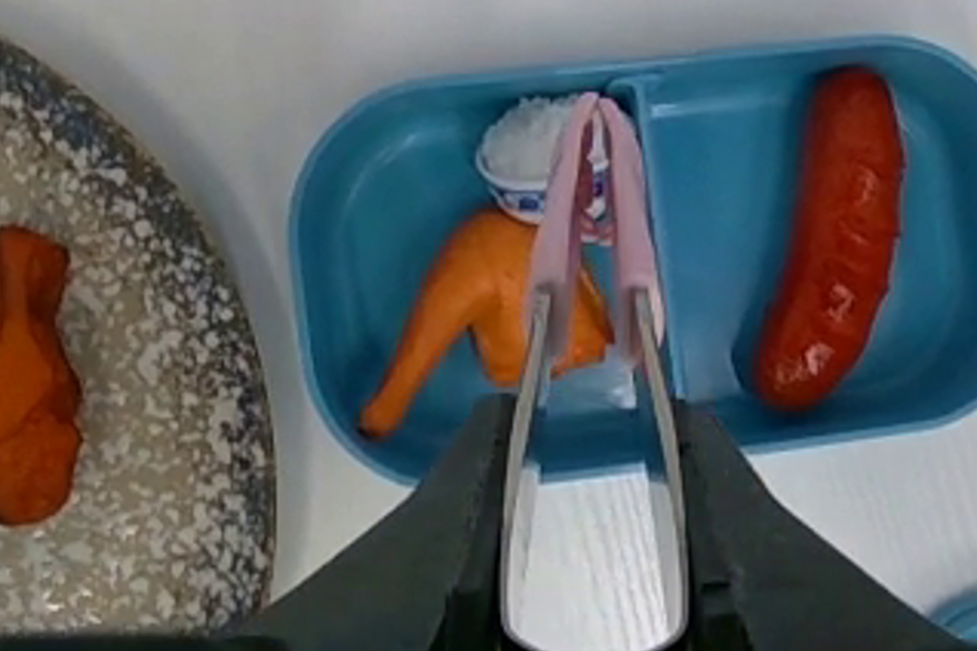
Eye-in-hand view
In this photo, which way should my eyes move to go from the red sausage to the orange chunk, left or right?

left

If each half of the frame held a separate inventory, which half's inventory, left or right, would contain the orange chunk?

left

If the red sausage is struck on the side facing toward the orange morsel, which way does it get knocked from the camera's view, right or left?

right

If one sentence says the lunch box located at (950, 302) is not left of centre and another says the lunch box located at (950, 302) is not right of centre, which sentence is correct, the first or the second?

the first

